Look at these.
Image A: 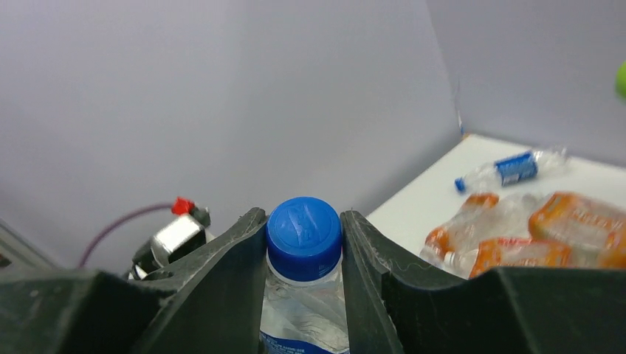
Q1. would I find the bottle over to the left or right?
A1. Right.

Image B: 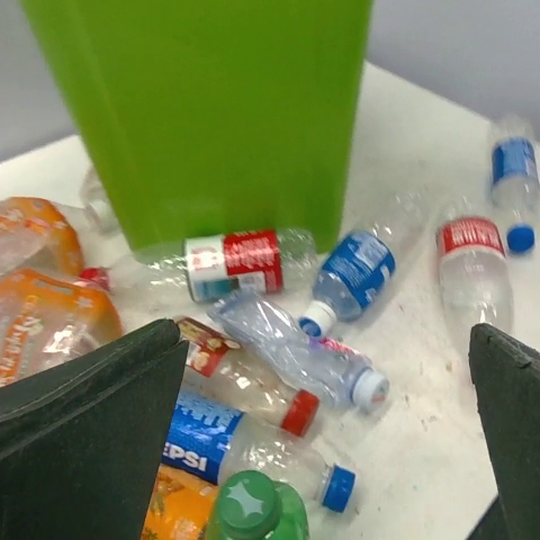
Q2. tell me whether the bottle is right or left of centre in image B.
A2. Right.

